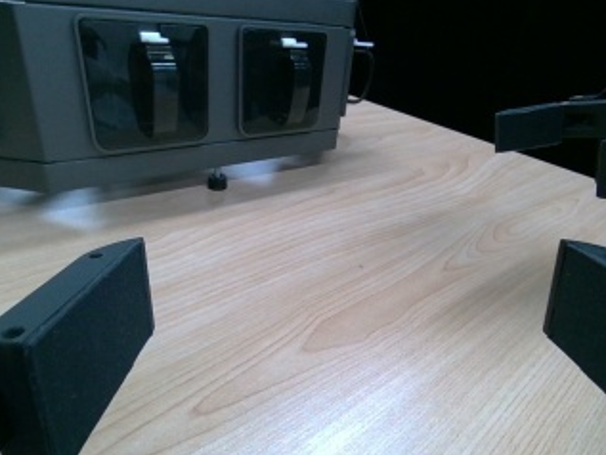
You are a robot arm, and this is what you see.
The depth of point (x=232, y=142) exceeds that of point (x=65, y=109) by 8.3 cm.
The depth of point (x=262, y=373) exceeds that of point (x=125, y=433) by 3.4 cm.
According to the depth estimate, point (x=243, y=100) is 33.4 cm from the camera.
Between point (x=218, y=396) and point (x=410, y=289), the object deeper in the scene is point (x=410, y=289).
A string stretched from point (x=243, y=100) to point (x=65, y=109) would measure 12.8 cm.
